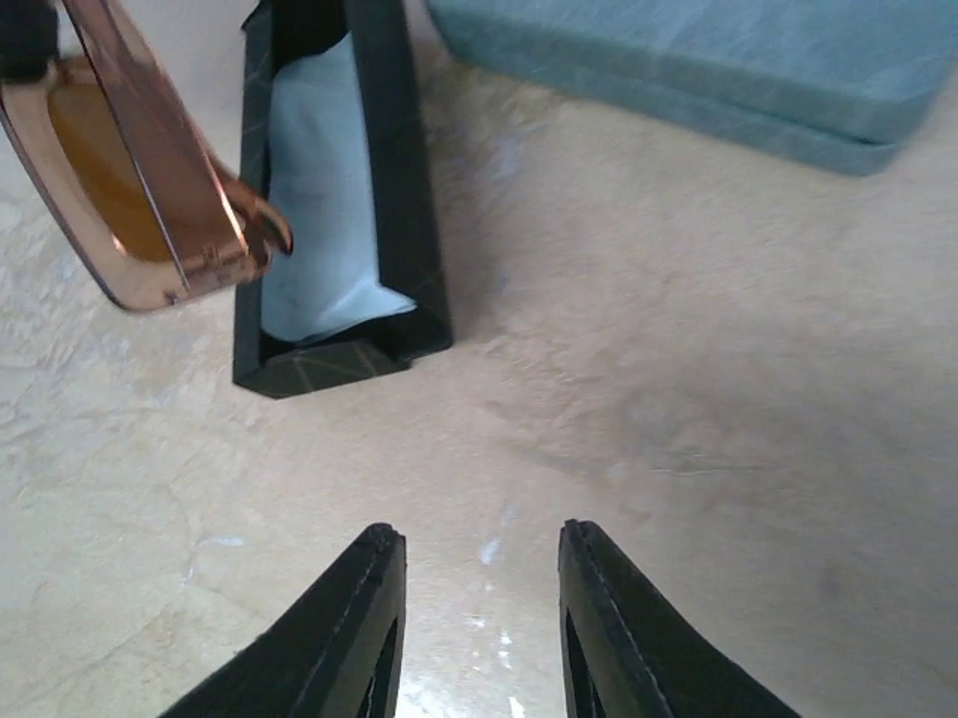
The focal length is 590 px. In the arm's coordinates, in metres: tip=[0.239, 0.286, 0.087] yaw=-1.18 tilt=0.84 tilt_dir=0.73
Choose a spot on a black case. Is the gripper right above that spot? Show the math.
Black case: at (288, 30)
Spot straight below the gripper: (579, 556)
Error right in the picture ≈ -0.107 m
Error up in the picture ≈ 0.205 m
Picture right, in the arm's axes = (cos(yaw), sin(yaw)) = (cos(-1.18), sin(-1.18)) = (0.381, -0.925)
Picture up, in the arm's axes = (-sin(yaw), cos(yaw)) = (0.925, 0.381)
Move = error right × picture right + error up × picture up = -0.107 × (0.381, -0.925) + 0.205 × (0.925, 0.381) = (0.149, 0.177) m
New position = tip + move = (0.239, 0.286) + (0.149, 0.177) = (0.388, 0.463) m
Length of the move = √(0.149² + 0.177²) = 0.231 m
Lined up (within 0.02 m)? 0.231 ≥ 0.02, so no
